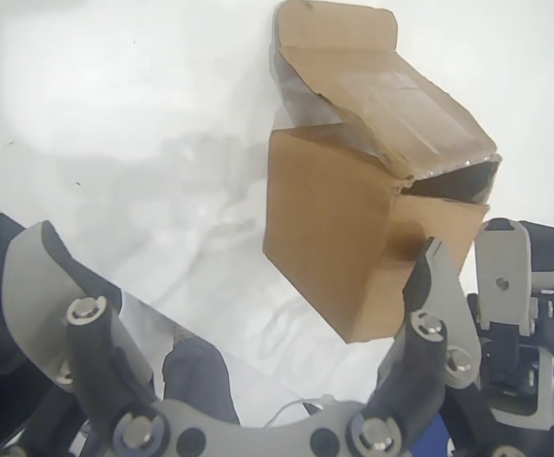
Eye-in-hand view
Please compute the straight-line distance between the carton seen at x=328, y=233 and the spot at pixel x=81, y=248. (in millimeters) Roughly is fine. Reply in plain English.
Just about 115 millimeters.
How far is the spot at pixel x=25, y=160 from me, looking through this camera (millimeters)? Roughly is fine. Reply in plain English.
Roughly 113 millimeters.
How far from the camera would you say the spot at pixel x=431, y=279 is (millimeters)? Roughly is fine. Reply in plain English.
103 millimeters from the camera.
